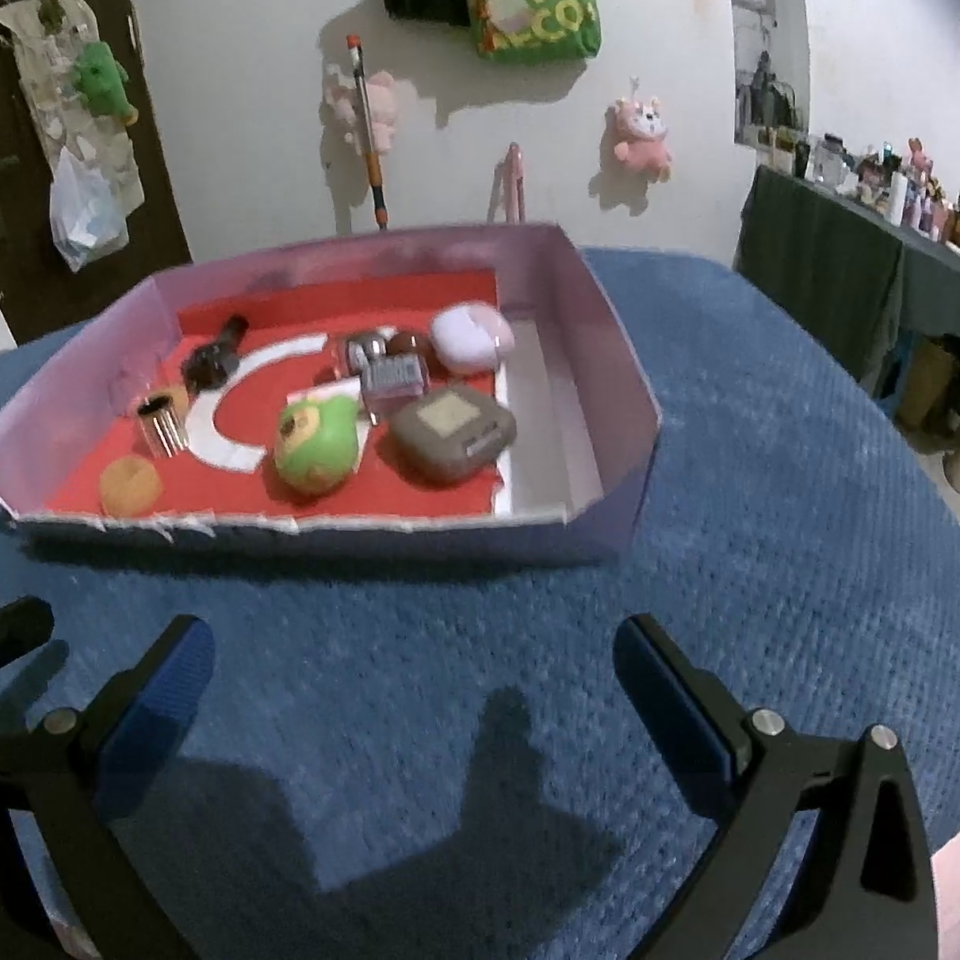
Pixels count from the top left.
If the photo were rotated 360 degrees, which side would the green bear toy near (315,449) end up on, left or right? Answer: Left
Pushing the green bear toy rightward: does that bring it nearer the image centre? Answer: Yes
